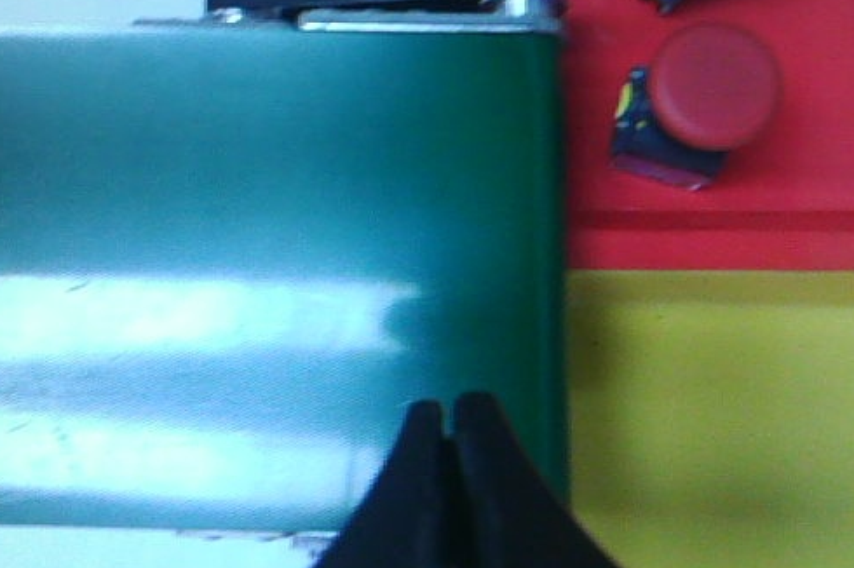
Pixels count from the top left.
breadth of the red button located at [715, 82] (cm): 3.7
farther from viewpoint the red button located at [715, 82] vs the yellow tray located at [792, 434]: yellow tray
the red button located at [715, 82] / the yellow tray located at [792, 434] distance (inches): 5.5
